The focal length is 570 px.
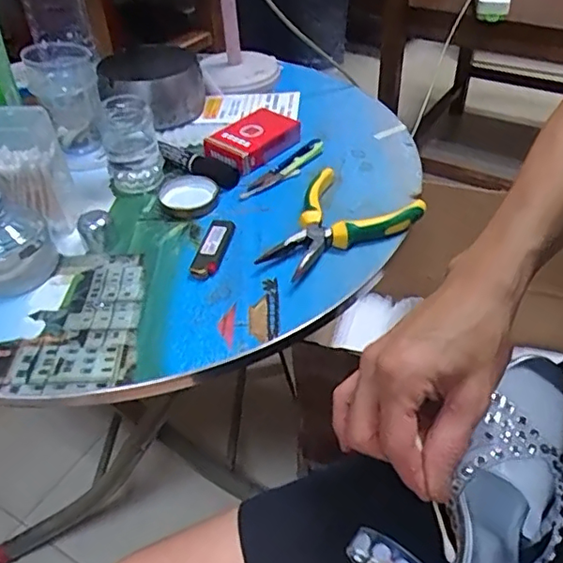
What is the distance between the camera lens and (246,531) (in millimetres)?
414

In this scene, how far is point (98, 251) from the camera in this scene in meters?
0.482

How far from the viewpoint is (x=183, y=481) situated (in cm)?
82.9

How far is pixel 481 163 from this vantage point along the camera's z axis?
3.993 feet

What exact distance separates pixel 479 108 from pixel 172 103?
52.92 inches

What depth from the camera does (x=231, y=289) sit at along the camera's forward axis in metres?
0.446

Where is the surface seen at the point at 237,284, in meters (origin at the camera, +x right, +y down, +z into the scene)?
(-0.034, 0.003, 0.449)

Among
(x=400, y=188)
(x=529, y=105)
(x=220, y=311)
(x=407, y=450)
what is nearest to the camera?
(x=407, y=450)

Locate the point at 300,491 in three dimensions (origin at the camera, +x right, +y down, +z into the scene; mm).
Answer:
(14, 158, 432)

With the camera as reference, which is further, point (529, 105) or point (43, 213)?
point (529, 105)

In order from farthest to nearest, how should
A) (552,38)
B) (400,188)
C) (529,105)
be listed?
(529,105) > (552,38) > (400,188)

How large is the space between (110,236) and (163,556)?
0.257m

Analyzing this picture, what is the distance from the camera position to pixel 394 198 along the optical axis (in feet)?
1.738

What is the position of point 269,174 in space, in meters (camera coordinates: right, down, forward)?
(-0.012, -0.105, 0.562)

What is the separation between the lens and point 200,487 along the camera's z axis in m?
0.821

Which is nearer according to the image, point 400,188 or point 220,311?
point 220,311

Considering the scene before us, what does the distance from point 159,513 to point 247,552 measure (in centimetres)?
45.2

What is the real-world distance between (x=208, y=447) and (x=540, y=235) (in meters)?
0.534

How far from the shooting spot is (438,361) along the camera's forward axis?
0.319 meters

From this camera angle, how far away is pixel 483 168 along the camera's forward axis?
121.2 cm

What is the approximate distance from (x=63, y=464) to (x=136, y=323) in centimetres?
55.6

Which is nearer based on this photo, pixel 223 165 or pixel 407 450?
pixel 407 450

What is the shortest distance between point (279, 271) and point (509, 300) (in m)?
0.176
